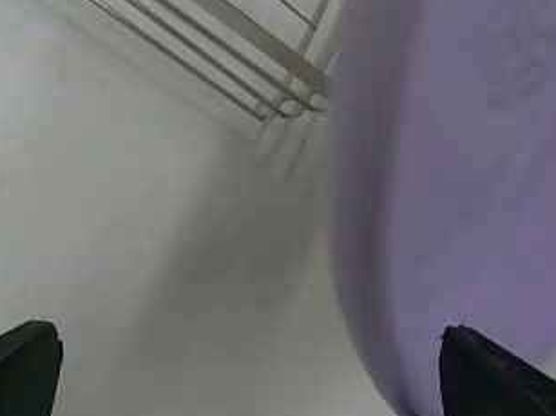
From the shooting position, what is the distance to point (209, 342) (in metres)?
0.39

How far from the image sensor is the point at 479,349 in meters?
0.12

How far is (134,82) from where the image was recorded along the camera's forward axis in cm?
39.2

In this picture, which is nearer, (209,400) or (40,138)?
(40,138)

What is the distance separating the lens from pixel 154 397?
0.37 metres

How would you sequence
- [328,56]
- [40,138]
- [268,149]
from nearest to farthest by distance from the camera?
[40,138], [268,149], [328,56]

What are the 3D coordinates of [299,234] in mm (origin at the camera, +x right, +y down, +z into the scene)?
(13, 16, 435)

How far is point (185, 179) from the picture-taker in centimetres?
40.0

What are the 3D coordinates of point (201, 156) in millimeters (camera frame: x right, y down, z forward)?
(-43, -29, 407)

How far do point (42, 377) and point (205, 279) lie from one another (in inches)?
10.26

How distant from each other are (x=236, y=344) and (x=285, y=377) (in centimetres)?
3.8

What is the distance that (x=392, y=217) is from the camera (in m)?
0.11

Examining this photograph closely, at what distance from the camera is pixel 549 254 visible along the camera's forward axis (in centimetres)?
22.2

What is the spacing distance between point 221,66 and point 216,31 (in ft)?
0.07

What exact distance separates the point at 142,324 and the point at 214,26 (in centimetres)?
17.8

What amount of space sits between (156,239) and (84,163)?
55 millimetres

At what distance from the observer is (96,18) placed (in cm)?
38.5

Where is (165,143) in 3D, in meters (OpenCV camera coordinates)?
(-0.062, -0.035, 0.397)

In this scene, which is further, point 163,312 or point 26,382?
point 163,312

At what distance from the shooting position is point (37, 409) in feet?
0.44

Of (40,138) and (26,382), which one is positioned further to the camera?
(40,138)

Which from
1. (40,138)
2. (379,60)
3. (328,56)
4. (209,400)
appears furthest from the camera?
(328,56)
